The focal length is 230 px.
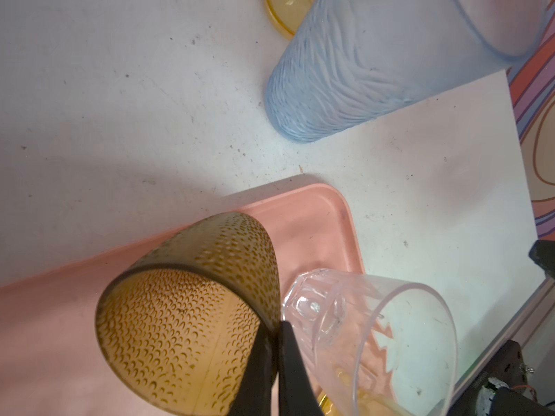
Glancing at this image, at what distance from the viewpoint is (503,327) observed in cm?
35.0

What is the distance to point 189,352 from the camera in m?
0.116

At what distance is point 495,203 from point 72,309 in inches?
19.45

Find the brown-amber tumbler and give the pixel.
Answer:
(190, 310)

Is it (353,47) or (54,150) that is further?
(54,150)

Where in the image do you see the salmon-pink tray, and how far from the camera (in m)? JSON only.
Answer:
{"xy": [315, 215], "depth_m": 0.210}

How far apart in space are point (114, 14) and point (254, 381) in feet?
0.689

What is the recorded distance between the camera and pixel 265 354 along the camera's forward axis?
0.075m

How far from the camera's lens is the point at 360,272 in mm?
223

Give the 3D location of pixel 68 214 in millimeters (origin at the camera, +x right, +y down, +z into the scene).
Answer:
(-125, 3, 136)

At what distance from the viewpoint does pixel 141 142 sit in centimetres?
15.4

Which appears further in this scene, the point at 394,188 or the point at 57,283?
the point at 394,188

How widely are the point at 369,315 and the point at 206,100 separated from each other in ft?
0.555

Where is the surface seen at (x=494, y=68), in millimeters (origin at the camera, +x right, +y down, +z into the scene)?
(80, -48, 87)

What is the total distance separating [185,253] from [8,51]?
159 millimetres

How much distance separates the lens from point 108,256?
0.462 ft

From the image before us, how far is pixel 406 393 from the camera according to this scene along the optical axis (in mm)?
154

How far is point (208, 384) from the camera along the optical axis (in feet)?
0.362

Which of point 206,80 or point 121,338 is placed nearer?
point 121,338
